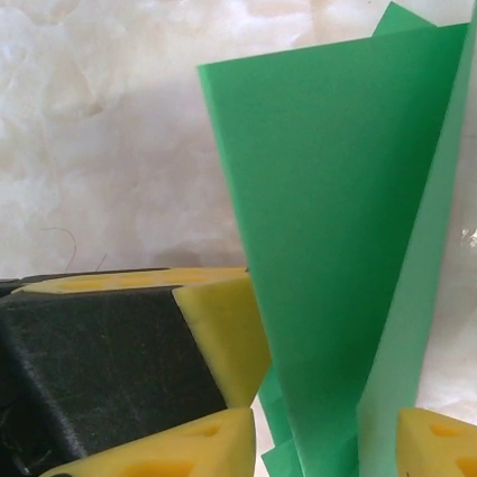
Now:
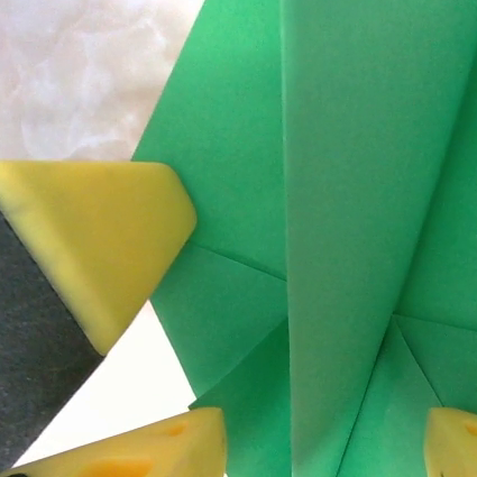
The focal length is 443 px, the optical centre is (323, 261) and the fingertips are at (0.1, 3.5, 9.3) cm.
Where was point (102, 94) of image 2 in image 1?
[207, 199]
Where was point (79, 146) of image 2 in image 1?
[183, 239]
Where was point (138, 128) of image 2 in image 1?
[234, 232]
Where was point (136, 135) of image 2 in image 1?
[233, 237]
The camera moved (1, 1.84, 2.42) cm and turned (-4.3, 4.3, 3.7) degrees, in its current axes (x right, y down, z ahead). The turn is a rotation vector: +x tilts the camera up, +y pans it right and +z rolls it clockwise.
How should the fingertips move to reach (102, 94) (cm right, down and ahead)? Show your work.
Match in image 1: (207, 199)
Lens distortion: small
Without the rotation = (207, 199) rotated by (4.3, -4.3, -3.7) degrees = (164, 172)
Parallax in y = 172 - 94 = 78 px
Pixels from centre = 172 - 261 = -89 px
Depth = (focal length * move down - pixels from centre * move ahead) / parallax = (443 * 1.84 - (-89) * 2.42) / 78 = (815.12 - (-215.38)) / 78 = 1030.5 / 78 = 13.2 cm
Right of the camera = (x - centre x) * depth / focal length = (102 - 323) * 13.2 / 443 = -6.6 cm
Down from the camera = (y - centre y) * depth / focal length = (94 - 261) * 13.2 / 443 = -5.0 cm
From the fingertips = (right, down, depth) - fingertips = (-6.6, -5.0, 13.2) - (0.1, 3.5, 9.3) = (-6.7, -8.5, 3.9) cm
Would the fingertips close on that exact spot? no
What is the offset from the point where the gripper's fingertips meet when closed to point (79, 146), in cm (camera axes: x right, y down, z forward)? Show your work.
Match in image 1: (183, 239)
Lens distortion: small
Without the rotation = (183, 239) rotated by (4.3, -4.3, -3.7) degrees = (142, 215)
Parallax in y = 215 - 146 = 69 px
Pixels from centre = 215 - 261 = -46 px
Depth = (focal length * move down - pixels from centre * move ahead) / parallax = (443 * 1.84 - (-46) * 2.42) / 69 = (815.12 - (-111.32)) / 69 = 926.44 / 69 = 13.4 cm
Right of the camera = (x - centre x) * depth / focal length = (79 - 323) * 13.4 / 443 = -7.4 cm
Down from the camera = (y - centre y) * depth / focal length = (146 - 261) * 13.4 / 443 = -3.5 cm
From the fingertips = (right, down, depth) - fingertips = (-7.4, -3.5, 13.4) - (0.1, 3.5, 9.3) = (-7.5, -7.0, 4.1) cm
Would the fingertips close on that exact spot? no
